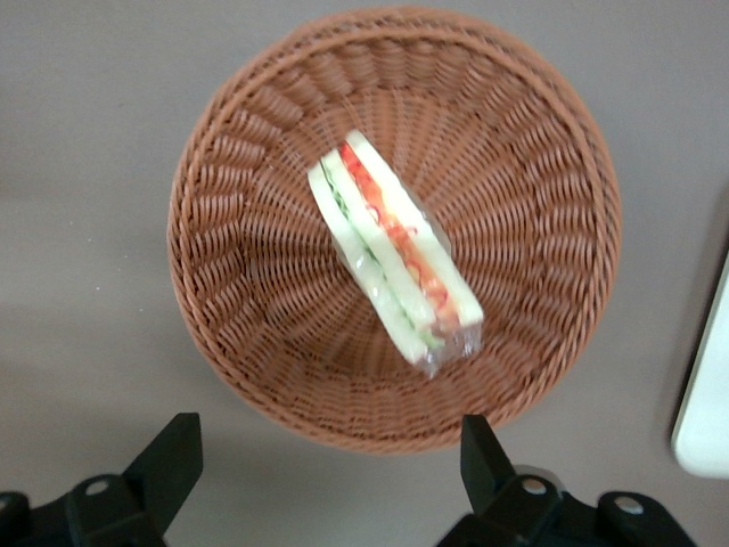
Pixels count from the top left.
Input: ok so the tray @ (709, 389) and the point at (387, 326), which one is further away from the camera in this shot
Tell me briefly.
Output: The tray @ (709, 389).
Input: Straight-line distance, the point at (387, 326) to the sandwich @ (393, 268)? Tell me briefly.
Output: 3.1 centimeters or so.
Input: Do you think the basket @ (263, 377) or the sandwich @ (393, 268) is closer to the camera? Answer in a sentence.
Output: The sandwich is nearer the lens.
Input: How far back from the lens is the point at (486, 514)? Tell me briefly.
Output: Looks like 9.1 centimeters.
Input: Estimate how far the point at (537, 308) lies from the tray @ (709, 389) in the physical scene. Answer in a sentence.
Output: It comes to 18.2 centimeters.
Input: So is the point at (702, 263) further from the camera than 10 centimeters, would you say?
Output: Yes.
